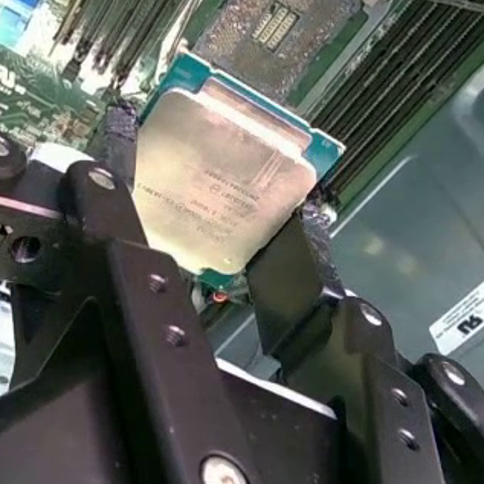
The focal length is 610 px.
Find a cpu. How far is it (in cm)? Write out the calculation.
Location: (231, 170)
Endpoints: (139, 127), (285, 219)
Span in pixels = sqrt((285 - 139)^2 + (219 - 127)^2) = 173 px
True span: about 4.2 cm
Depth = focal length * true span / span in pixels = 610 * 4.2 / 173 = 14.8 cm
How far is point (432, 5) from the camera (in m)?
0.260
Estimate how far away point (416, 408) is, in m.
0.092
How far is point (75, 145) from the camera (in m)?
0.308
